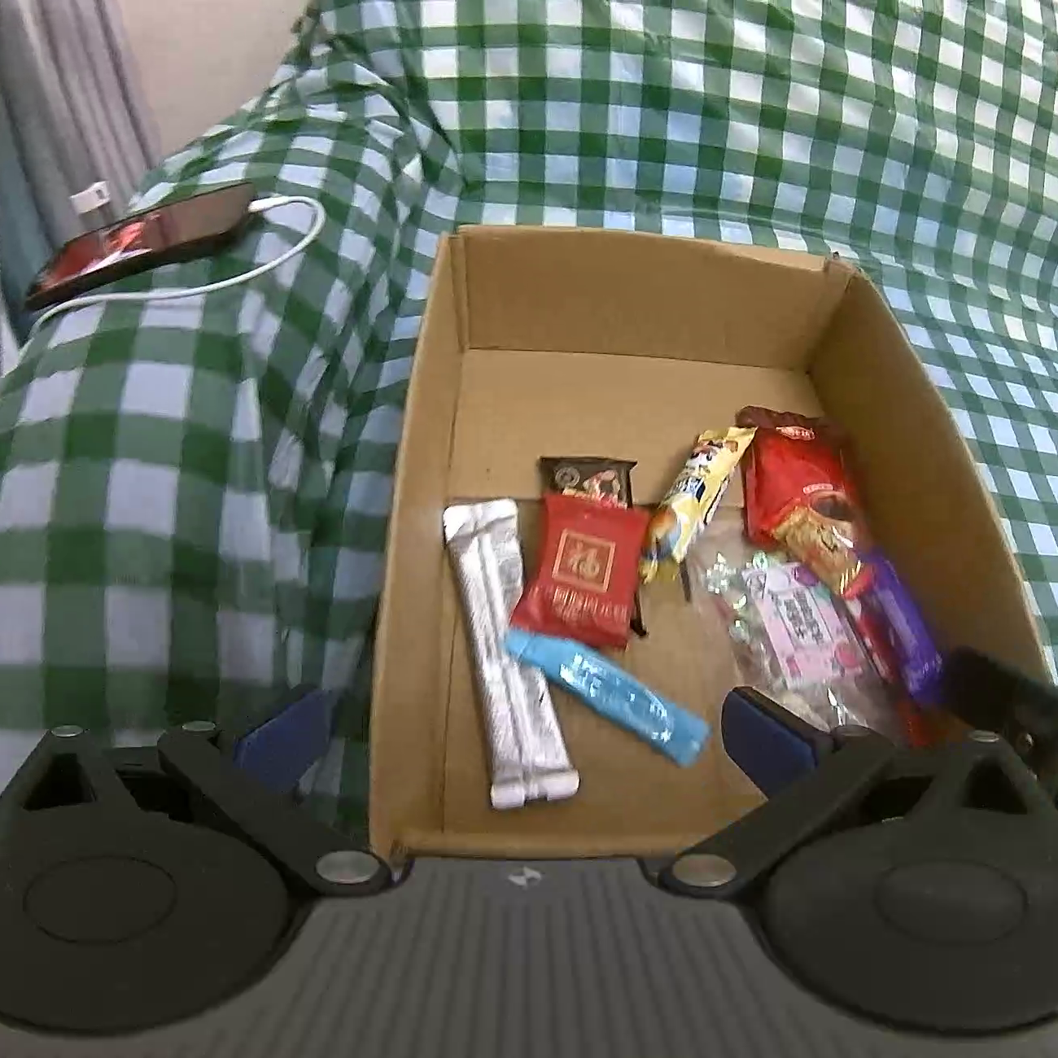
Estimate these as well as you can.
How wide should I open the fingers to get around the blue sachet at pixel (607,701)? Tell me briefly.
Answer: Roughly 2.5 cm.
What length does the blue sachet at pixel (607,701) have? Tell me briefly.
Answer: Around 11.3 cm, longest side.
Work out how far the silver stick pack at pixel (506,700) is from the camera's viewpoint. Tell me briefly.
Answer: Somewhere near 28.0 cm.
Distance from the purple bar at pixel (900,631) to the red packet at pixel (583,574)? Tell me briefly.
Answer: Somewhere around 17.4 cm.
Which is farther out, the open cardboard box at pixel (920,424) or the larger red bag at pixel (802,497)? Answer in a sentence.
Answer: The larger red bag is deeper.
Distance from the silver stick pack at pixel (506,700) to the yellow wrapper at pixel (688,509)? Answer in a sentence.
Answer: My estimate is 14.1 cm.
